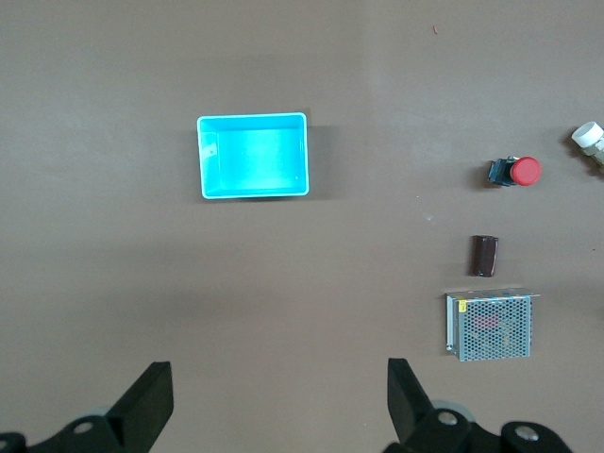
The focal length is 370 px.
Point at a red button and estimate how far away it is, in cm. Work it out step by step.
Pixel: (525, 172)
Opposite edges: (511, 171), (541, 171)
Apparent size = 541 − 511 = 30 px
Physical size ≈ 4.1 cm
Depth = focal length × physical size / apparent size = 370 × 4.1 / 30 = 50.6 cm
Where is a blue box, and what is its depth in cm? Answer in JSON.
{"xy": [252, 155], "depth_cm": 55.3}
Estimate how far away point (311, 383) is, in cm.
60.3
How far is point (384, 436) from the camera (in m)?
0.616
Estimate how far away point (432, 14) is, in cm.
52.6
